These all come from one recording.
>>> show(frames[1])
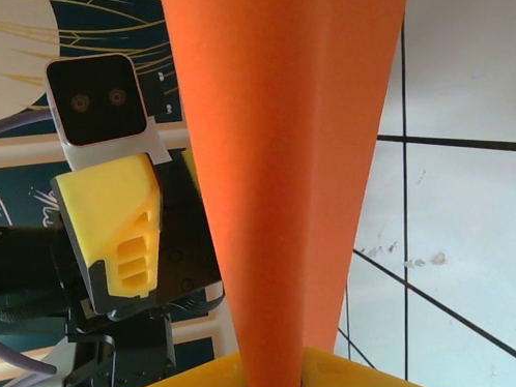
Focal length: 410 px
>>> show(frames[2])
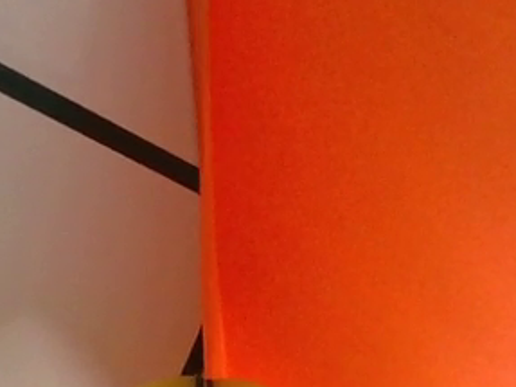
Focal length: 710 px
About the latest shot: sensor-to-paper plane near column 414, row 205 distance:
128 mm
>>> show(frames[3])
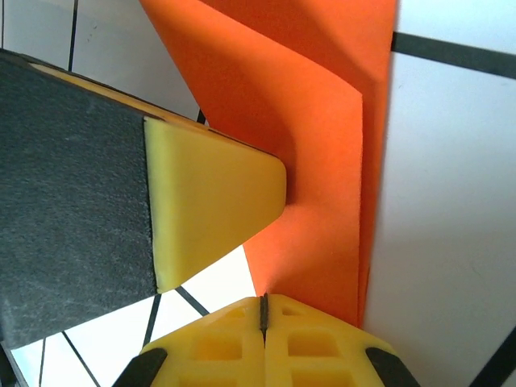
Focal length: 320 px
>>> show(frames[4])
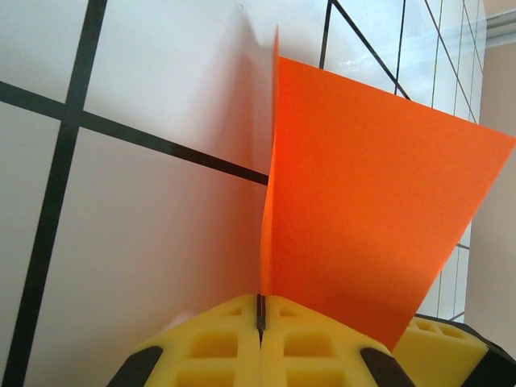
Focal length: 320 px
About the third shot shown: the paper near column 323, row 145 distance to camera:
81 mm
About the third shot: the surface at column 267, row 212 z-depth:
78 mm
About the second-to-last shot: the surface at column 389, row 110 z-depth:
72 mm
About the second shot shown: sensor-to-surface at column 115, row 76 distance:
112 mm
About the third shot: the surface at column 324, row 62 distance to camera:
79 mm
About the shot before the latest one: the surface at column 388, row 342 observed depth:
78 mm
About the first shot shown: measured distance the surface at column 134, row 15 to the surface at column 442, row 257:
577 mm
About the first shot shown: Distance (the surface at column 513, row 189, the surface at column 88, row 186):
178 mm
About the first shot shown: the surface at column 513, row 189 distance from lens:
183 mm
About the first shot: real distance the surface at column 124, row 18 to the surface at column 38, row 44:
129 mm
